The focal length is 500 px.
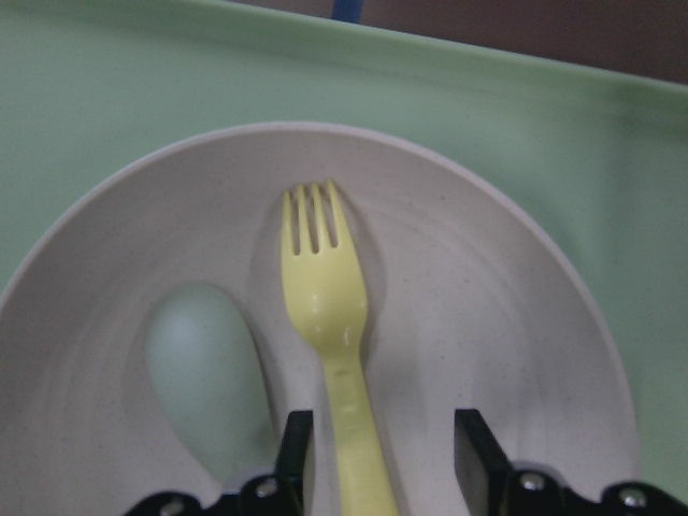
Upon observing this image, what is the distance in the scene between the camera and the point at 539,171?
0.578 ft

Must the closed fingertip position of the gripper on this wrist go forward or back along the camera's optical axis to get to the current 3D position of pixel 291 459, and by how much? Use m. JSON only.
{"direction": "back", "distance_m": 0.034}

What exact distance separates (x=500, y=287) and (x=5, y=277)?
0.179m

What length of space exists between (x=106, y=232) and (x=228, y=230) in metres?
0.040

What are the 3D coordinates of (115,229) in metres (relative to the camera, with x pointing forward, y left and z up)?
(0.166, 0.077, 0.010)

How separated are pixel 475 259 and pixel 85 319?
139mm

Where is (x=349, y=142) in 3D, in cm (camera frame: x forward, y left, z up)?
(15.9, -0.1, 3.7)

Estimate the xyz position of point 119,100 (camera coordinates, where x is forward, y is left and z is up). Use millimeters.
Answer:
(184, 83, 59)

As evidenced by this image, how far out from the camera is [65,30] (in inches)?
7.32

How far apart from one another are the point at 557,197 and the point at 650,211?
0.033 metres

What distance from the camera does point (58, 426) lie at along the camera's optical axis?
0.175 metres

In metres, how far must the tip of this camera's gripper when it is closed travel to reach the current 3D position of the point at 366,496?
0.020

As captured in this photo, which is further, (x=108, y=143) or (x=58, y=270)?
(x=108, y=143)

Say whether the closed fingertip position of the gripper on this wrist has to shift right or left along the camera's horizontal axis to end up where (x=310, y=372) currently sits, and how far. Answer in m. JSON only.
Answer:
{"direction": "left", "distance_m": 0.025}

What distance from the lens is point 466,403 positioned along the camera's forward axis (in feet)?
0.571

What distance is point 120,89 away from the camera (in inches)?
7.24

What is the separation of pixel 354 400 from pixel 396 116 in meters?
0.100

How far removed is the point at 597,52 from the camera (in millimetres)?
179

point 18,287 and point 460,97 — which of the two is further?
point 460,97

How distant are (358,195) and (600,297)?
0.092 m

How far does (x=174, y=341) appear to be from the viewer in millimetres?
175

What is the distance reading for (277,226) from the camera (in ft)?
0.586

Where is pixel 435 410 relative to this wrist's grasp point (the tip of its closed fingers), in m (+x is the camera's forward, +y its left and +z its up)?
(0.014, -0.019, 0.005)

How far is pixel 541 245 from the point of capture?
0.532ft

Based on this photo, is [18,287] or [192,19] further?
[192,19]
